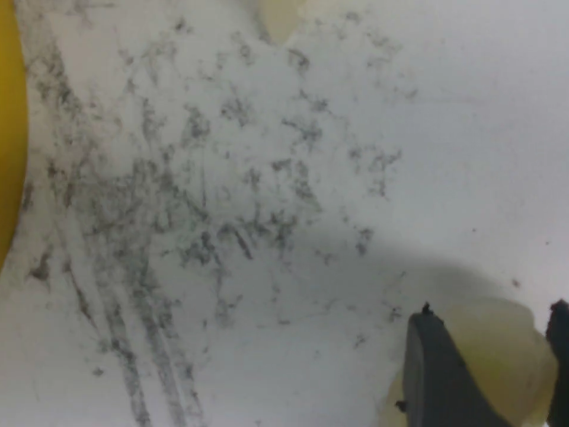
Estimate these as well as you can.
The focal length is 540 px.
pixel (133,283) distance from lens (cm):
13.7
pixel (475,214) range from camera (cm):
12.5
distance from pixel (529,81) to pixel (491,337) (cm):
5.7
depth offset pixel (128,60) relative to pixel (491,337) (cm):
2.6
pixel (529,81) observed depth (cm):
12.1
